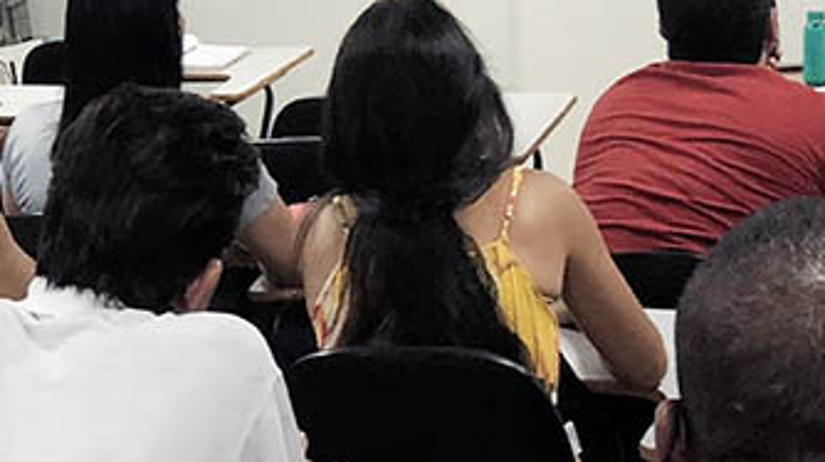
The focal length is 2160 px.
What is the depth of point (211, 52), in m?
6.16
